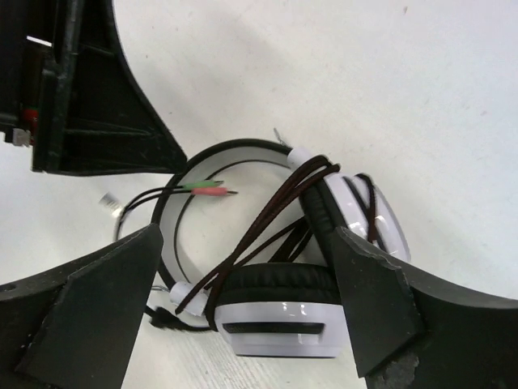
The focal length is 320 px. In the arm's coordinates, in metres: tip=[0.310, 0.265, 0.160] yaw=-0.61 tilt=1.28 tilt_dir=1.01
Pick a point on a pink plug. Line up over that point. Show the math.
Pink plug: pixel (216, 190)
Spot straight below the gripper: (260, 258)
Gap right in the picture ~ -0.053 m
Gap up in the picture ~ 0.081 m
Picture right, in the arm's axes = (cos(yaw), sin(yaw)) = (cos(-0.61), sin(-0.61)) = (0.820, -0.573)
Picture up, in the arm's axes = (-sin(yaw), cos(yaw)) = (0.573, 0.820)
Move = gap right * picture right + gap up * picture up = -0.053 * (0.820, -0.573) + 0.081 * (0.573, 0.820) = (0.003, 0.097) m
Goal = tip + move = (0.310, 0.265) + (0.003, 0.097) = (0.313, 0.362) m
Distance to move = sqrt(0.003**2 + 0.097**2) = 0.097 m
Already lined up (within 0.02 m)? 0.097 >= 0.02, so no
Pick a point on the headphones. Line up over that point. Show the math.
Headphones: pixel (279, 309)
Spot straight below the gripper: (260, 258)
Gap right in the picture ~ 0.012 m
Gap up in the picture ~ -0.031 m
Picture right, in the arm's axes = (cos(yaw), sin(yaw)) = (cos(-0.61), sin(-0.61)) = (0.820, -0.573)
Picture up, in the arm's axes = (-sin(yaw), cos(yaw)) = (0.573, 0.820)
Move = gap right * picture right + gap up * picture up = 0.012 * (0.820, -0.573) + (-0.031) * (0.573, 0.820) = (-0.008, -0.032) m
Goal = tip + move = (0.310, 0.265) + (-0.008, -0.032) = (0.302, 0.233) m
Distance to move = sqrt((-0.008)**2 + (-0.032)**2) = 0.033 m
Already lined up (within 0.02 m)? 0.033 >= 0.02, so no
